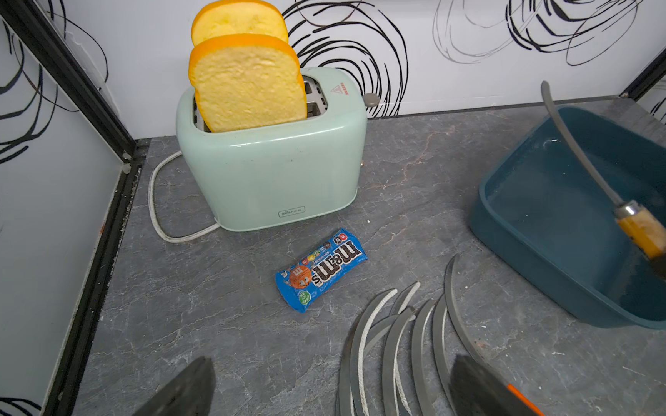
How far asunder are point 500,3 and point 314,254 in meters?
0.533

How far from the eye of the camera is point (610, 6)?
0.512 meters

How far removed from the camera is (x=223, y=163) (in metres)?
0.281

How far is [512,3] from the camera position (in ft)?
1.584

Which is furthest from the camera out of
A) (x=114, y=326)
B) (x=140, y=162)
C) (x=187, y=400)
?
(x=140, y=162)

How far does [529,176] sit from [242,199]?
49.7 centimetres

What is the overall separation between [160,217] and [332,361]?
32.9 centimetres

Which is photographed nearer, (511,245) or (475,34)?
(511,245)

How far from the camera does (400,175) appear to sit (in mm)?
473

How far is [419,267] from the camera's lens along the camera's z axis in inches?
14.81

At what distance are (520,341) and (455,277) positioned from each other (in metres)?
0.102

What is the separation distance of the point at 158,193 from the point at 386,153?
0.407 meters

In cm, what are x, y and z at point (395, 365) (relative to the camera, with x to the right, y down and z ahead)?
(7.5, 17.7, 30.2)

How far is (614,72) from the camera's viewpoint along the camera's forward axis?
0.621m

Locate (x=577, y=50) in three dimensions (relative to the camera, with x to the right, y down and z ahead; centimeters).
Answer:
(52.5, -31.4, 56.9)

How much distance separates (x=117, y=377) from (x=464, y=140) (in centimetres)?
65.0

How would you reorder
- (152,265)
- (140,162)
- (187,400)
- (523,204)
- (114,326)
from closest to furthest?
(187,400) < (114,326) < (152,265) < (523,204) < (140,162)

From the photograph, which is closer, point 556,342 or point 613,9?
point 556,342

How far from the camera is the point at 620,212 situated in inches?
9.17

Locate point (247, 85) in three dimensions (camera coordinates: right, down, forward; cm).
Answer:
(-8.0, -10.8, 24.8)

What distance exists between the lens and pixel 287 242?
389 millimetres

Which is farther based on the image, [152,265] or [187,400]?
[152,265]

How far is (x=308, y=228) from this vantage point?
404mm
